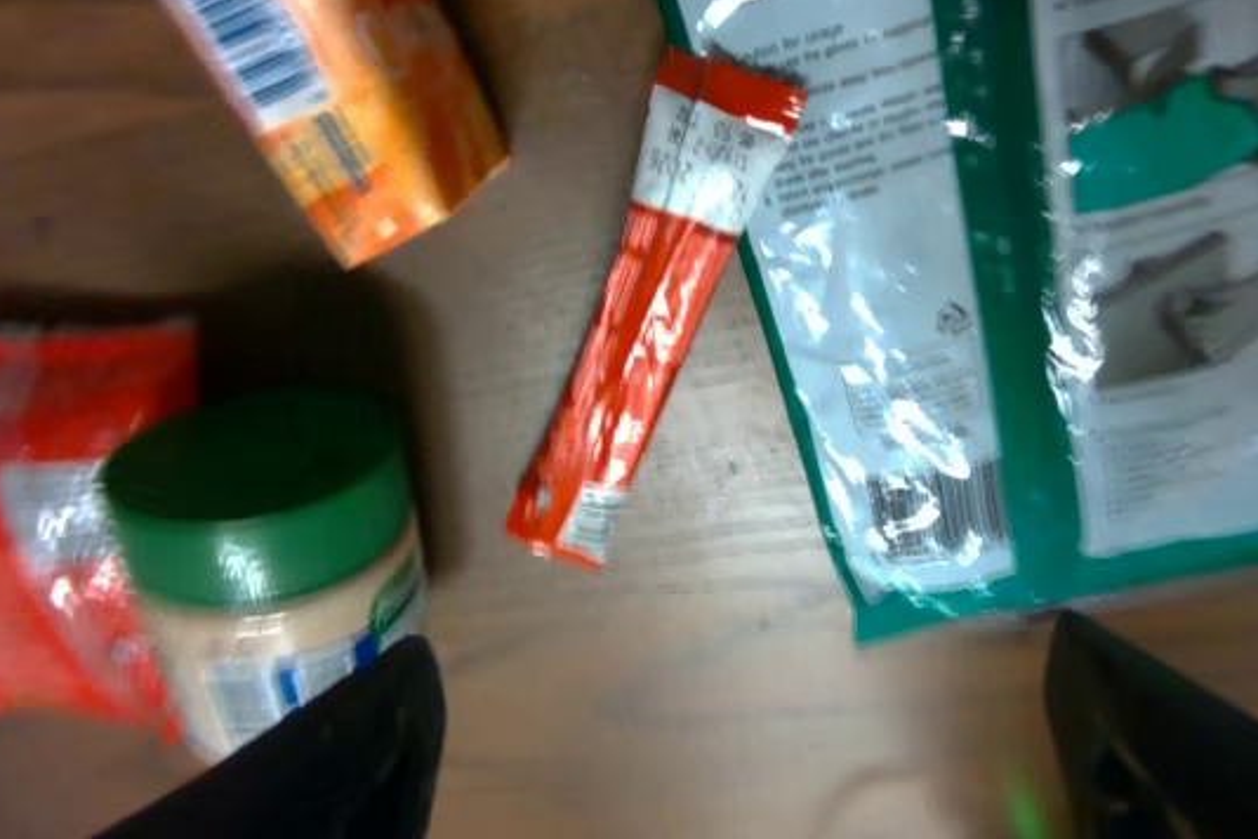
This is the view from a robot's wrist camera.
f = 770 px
### If you stuck a marker halfway between the green-lidded jar and the barcode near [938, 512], which side of the marker would the barcode be on, right or left?
right

### Suppose two copies of the barcode slid sideways at the same speed in opposite directions. Which way, left or right, is the one that exits the photo last going?
left

### Which edge of the photo, left or right, is the green-lidded jar farther from?
right

